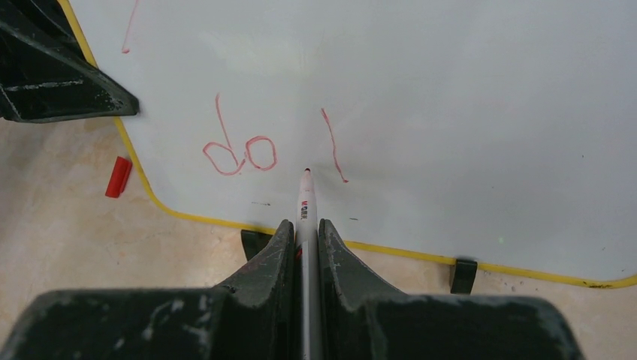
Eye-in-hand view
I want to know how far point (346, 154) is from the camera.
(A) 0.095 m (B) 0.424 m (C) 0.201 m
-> C
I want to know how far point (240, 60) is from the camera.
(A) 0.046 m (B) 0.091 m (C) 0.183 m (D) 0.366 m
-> C
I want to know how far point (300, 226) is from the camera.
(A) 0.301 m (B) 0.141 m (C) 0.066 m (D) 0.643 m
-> B
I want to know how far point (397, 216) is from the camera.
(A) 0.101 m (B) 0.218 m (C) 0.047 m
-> B
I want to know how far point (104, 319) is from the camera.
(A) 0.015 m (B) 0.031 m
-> B
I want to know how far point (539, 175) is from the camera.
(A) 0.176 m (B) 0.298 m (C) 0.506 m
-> A
